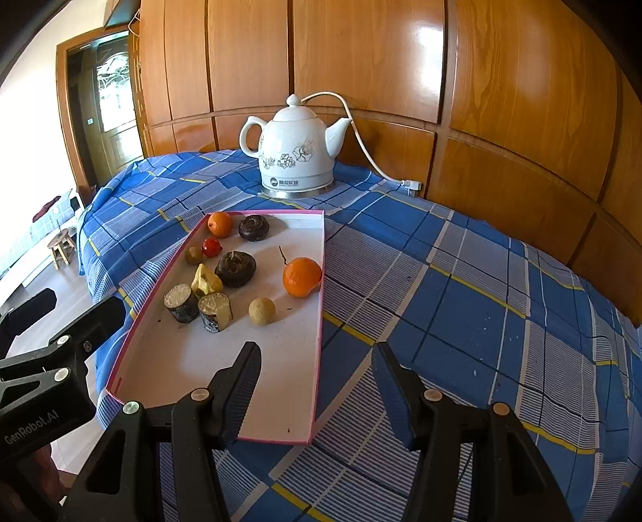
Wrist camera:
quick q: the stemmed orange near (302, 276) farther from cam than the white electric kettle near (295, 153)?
No

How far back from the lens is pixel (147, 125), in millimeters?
Estimated at 991mm.

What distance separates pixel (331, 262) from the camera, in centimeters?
Estimated at 31cm.

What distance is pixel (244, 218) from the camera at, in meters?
It's about 0.34m away.

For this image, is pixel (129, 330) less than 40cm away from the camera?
Yes

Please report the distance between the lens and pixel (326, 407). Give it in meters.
Somewhere near 0.18m.

